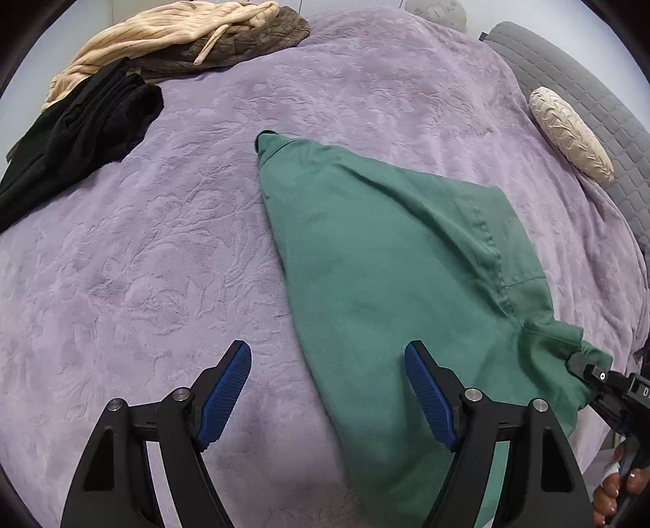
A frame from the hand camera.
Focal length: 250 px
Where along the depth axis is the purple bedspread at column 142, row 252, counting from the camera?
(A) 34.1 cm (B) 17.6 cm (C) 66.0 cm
B
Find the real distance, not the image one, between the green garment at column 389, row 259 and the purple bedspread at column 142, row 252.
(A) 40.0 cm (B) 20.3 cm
B
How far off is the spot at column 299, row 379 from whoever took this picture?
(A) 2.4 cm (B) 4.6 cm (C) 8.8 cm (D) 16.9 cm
D
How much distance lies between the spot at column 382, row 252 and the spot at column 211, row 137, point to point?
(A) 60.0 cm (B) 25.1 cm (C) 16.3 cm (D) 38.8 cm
B
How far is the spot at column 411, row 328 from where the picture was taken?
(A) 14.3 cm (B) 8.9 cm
A
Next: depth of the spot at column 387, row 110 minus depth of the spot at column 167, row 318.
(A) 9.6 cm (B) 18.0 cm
B
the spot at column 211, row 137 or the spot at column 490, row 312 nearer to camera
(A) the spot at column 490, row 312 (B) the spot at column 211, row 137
A
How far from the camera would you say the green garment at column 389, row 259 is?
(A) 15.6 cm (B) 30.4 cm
A
